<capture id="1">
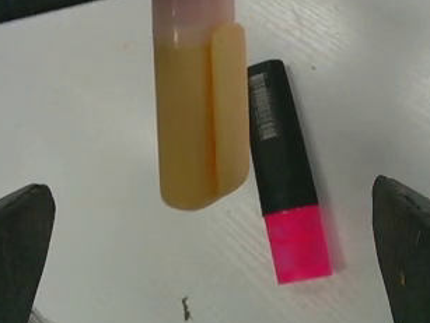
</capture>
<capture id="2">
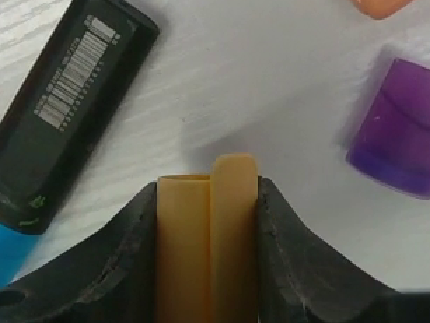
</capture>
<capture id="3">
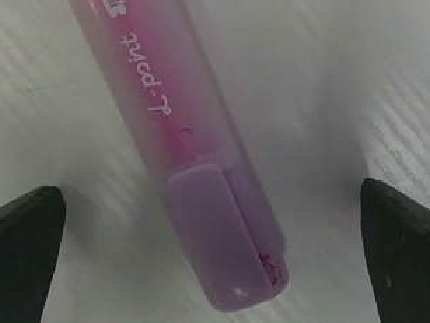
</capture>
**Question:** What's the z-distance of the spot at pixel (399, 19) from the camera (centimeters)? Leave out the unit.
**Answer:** 13.4

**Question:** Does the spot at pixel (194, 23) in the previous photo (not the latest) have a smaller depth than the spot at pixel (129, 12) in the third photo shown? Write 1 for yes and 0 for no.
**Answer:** 0

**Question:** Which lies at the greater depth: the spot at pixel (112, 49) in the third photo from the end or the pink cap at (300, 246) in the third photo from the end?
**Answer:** spot at pixel (112, 49) in the third photo from the end

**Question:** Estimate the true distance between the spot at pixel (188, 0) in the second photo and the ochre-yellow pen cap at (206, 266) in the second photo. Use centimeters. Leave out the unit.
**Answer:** 7.1

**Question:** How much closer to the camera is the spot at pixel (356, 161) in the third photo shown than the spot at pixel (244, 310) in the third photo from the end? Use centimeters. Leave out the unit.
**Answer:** 13.0

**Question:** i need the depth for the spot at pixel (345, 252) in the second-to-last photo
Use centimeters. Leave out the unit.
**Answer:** 17.1

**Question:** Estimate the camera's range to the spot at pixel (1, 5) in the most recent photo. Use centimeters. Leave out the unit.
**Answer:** 13.8

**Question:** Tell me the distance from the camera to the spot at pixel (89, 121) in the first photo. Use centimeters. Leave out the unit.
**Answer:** 32.8

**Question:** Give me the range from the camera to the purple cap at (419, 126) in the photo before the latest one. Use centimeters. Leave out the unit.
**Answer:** 14.0

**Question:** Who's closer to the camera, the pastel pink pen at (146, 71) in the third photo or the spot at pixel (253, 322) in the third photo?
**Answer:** pastel pink pen at (146, 71) in the third photo

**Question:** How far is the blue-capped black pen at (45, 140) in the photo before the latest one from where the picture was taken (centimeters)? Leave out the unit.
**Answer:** 15.5

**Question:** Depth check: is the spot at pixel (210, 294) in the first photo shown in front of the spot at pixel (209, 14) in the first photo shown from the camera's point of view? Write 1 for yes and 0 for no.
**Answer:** 0

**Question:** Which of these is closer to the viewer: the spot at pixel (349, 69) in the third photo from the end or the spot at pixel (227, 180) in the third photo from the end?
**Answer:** spot at pixel (227, 180) in the third photo from the end

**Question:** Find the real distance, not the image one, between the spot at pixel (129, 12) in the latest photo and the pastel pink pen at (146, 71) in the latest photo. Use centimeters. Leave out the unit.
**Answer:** 1.4

